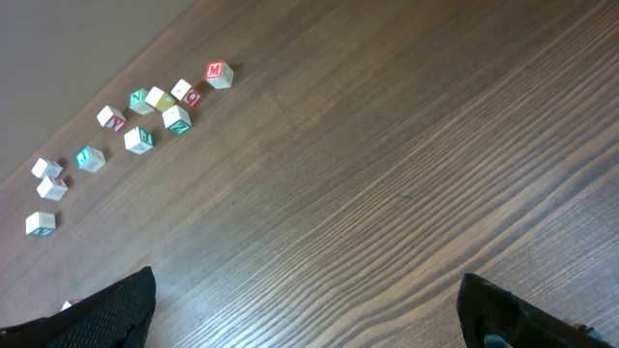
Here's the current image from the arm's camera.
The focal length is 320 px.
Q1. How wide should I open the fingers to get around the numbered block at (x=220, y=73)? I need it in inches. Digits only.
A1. 1.7

